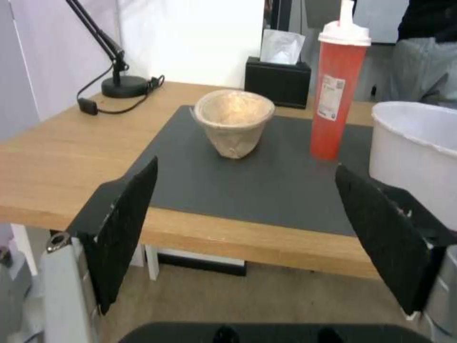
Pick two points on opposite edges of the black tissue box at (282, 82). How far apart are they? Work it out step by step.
True size ≈ 19.4 cm
Edge pixels: (245, 79), (308, 85)
Size in pixels = √((308 − 245)² + (85 − 79)²) = 63 px
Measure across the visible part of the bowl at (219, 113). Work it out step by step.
True size ≈ 13.2 cm
Edge pixels: (197, 102), (260, 135)
Size in pixels = √((260 − 197)² + (135 − 102)²) = 71 px
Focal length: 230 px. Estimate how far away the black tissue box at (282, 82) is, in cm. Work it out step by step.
Distance = focal length × true size / size in pixels = 230 × 19.4 / 63 = 70.8 cm
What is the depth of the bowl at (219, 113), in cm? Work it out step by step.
Distance = focal length × true size / size in pixels = 230 × 13.2 / 71 = 42.8 cm
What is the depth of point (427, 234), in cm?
7.1
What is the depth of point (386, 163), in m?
0.360
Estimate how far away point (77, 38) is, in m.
0.861
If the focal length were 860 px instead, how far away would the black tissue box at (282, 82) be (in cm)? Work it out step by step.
Distance = focal length × true size / size in pixels = 860 × 19.4 / 63 = 264.8 cm
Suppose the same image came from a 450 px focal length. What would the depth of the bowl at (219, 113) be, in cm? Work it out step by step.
Distance = focal length × true size / size in pixels = 450 × 13.2 / 71 = 83.7 cm
